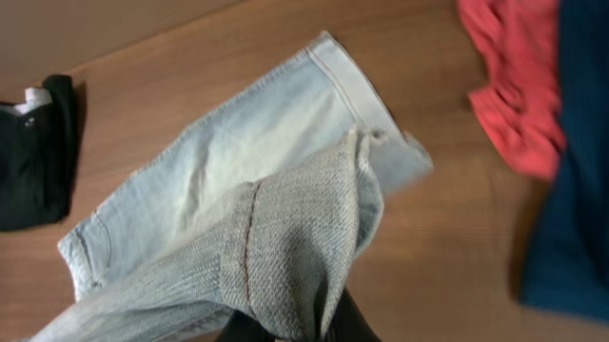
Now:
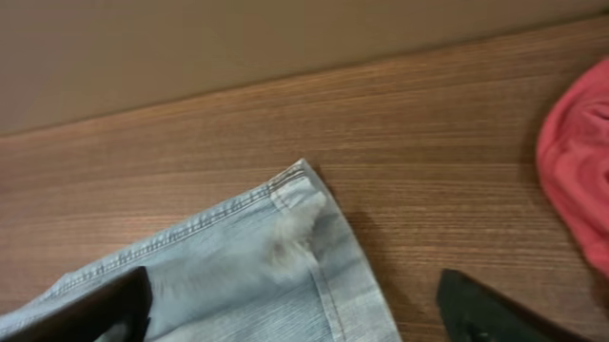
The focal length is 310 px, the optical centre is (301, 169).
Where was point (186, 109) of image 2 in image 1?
[235, 13]
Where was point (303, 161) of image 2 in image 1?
[325, 31]
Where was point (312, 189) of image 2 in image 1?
[334, 46]
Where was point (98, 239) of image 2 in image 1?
[199, 105]
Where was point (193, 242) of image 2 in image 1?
[264, 93]
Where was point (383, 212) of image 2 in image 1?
[376, 51]
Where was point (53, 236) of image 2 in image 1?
[166, 111]
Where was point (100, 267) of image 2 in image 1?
[208, 117]
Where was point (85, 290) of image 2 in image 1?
[202, 132]
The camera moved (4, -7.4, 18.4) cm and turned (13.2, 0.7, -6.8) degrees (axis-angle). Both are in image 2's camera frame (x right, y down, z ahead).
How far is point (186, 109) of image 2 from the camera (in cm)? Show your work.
Same point in image 1: (235, 13)
Lens distortion: small
Corrected for the turn = (235, 13) rotated by (-13.2, -0.7, 6.8) degrees = (250, 88)
Parallax in x = 250 - 186 = 64 px
Pixels from centre = 250 - 301 = -51 px
Depth = (focal length * move right - pixels from centre * move ahead) / parallax = (310 * 4 - (-51) * 18.4) / 64 = (1240 - (-938.4)) / 64 = 2178.4 / 64 = 34.0 cm
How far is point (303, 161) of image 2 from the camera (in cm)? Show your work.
Same point in image 1: (325, 31)
Lens distortion: small
Corrected for the turn = (325, 31) rotated by (-13.2, -0.7, 6.8) degrees = (331, 113)
Parallax in y = 113 - 161 = -48 px
Pixels from centre = 113 - 169 = -56 px
Depth = (focal length * move down - pixels from centre * move ahead) / parallax = (310 * (-7.4) - (-56) * 18.4) / (-48) = (-2294 - (-1030.4)) / (-48) = -1263.6 / (-48) = 26.3 cm
